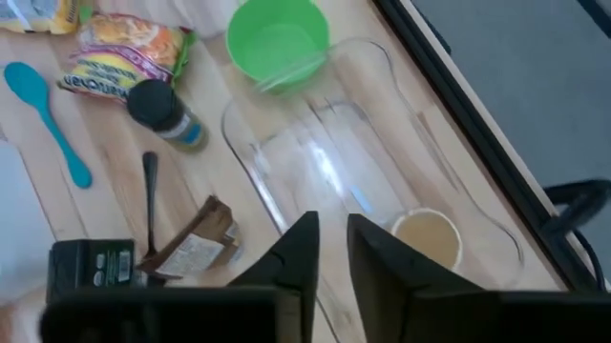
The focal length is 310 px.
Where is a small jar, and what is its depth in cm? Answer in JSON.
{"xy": [158, 110], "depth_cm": 27.1}
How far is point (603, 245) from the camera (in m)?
1.186
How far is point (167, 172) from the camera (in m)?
0.366
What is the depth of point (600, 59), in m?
1.429
